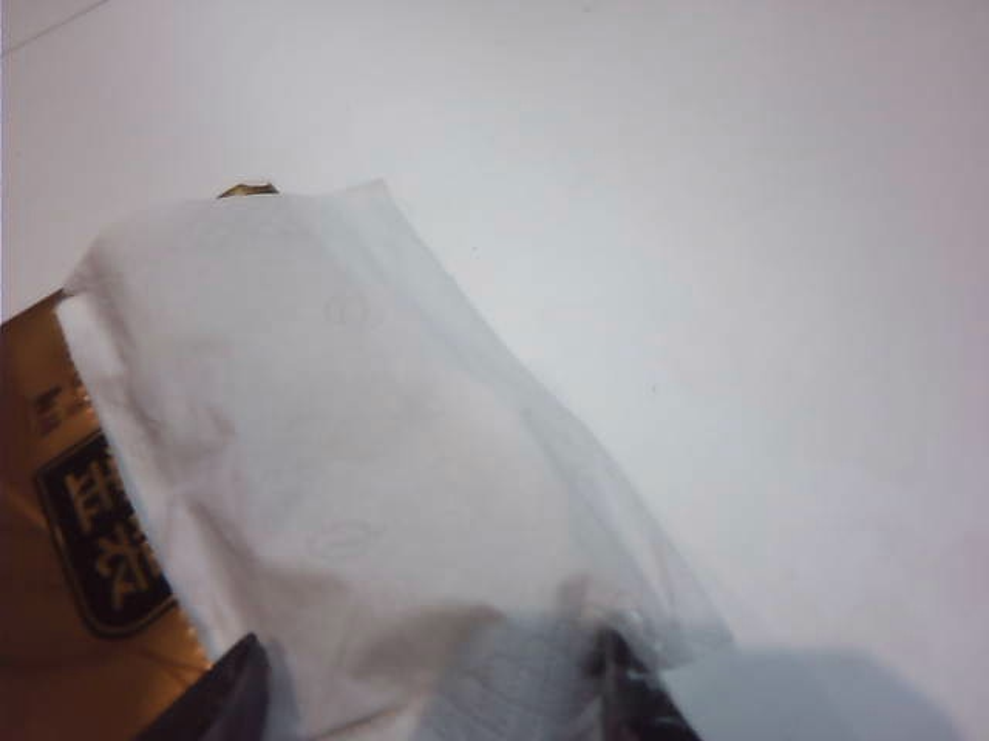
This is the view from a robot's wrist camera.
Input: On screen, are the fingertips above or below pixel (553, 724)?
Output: Above.
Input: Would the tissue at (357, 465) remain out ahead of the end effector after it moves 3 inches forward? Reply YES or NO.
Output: NO.
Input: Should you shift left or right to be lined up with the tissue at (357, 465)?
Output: Left.
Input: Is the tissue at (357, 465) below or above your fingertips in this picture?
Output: Above.
